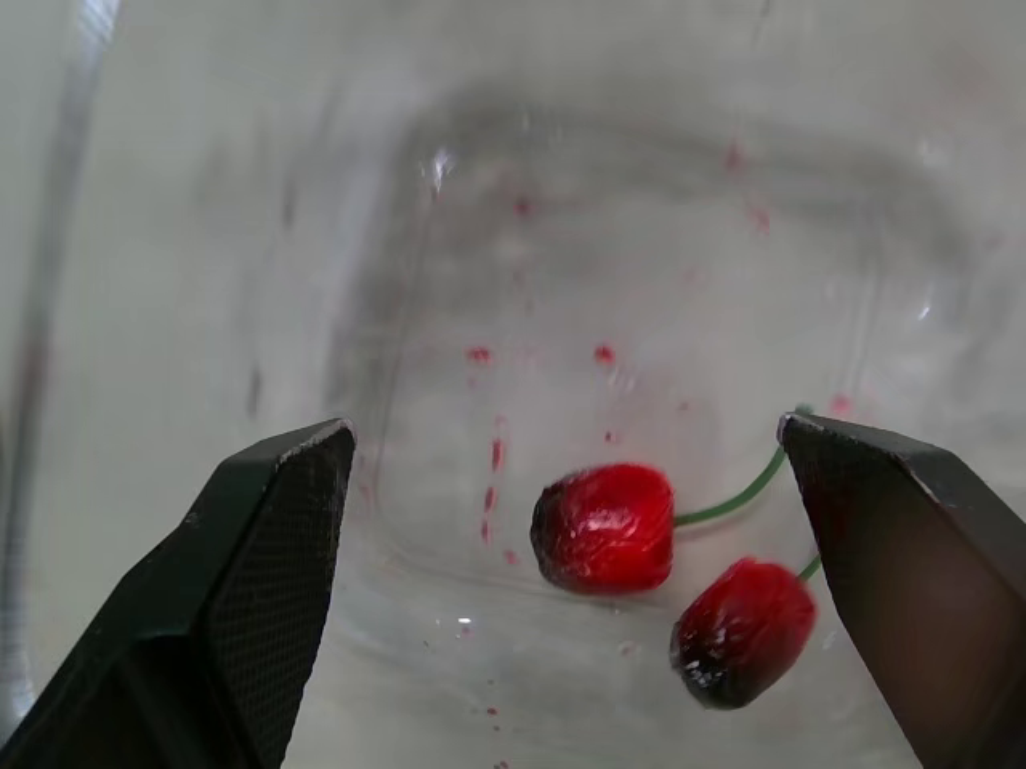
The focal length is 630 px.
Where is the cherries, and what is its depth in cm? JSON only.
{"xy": [643, 553], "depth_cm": 11.8}
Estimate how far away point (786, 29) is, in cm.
12.5
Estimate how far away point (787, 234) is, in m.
0.13
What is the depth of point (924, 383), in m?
0.13
